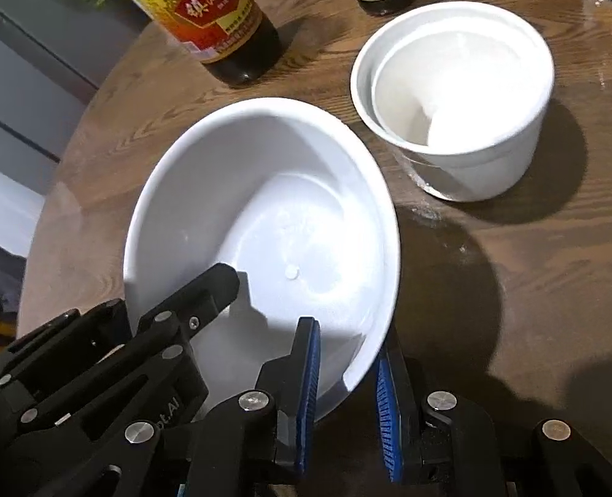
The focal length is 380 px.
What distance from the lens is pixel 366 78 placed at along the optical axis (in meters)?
0.151

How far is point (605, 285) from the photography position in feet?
0.425

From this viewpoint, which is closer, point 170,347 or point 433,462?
point 433,462

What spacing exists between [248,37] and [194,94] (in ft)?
0.312

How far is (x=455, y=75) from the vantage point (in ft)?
0.514

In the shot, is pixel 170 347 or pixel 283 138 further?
pixel 283 138

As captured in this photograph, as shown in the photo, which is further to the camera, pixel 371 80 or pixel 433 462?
pixel 371 80

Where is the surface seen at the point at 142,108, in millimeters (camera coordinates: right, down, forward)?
(-177, -146, 357)

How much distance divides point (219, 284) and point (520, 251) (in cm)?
13.6

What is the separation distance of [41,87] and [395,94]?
46.57 inches

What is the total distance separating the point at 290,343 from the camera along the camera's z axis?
0.523 ft

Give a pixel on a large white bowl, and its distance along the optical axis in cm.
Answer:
(260, 241), 17.2 cm

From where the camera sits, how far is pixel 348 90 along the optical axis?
0.230 meters

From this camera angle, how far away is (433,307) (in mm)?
166

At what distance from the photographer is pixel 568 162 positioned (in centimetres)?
15.3

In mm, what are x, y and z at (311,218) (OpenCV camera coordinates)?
(2, -13, 161)

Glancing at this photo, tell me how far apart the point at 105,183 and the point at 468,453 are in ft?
1.256

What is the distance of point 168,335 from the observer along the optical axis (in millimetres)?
114
